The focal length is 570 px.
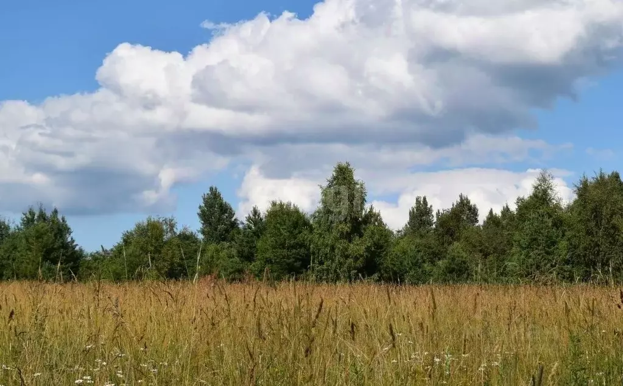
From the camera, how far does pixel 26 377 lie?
11.1 ft

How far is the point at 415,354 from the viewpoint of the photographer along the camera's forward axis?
397 centimetres

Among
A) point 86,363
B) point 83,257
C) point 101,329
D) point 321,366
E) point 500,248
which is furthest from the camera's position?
point 500,248

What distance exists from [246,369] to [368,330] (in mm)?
1657

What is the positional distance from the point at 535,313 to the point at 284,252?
146 feet

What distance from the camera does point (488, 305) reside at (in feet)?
21.6

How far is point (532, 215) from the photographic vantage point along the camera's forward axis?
4312cm

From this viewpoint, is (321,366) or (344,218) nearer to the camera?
(321,366)

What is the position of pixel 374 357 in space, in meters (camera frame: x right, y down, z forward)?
(0.43, 1.13, 3.88)

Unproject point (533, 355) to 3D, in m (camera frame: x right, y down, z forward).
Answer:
(1.65, 1.21, 4.22)

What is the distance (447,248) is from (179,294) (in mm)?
76448

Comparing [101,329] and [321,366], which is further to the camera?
[101,329]

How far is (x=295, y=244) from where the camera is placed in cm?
5181

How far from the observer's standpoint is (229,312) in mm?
4754

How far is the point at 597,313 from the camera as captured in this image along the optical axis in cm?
605

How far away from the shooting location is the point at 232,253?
6178cm

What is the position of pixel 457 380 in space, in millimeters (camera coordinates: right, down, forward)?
(954, 1227, 3719)

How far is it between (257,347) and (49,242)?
4126 centimetres

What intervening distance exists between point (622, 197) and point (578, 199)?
478cm

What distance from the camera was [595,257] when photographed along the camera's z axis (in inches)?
1865

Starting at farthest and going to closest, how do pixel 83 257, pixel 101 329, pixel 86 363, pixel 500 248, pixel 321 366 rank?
1. pixel 500 248
2. pixel 83 257
3. pixel 101 329
4. pixel 86 363
5. pixel 321 366

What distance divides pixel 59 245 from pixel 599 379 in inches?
1692
